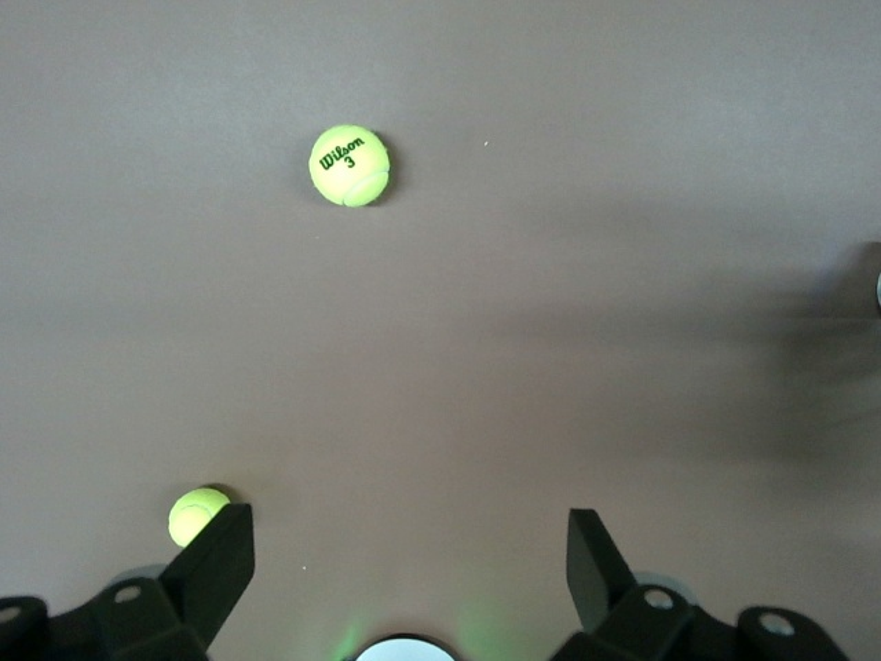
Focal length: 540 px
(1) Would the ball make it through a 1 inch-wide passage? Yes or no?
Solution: No.
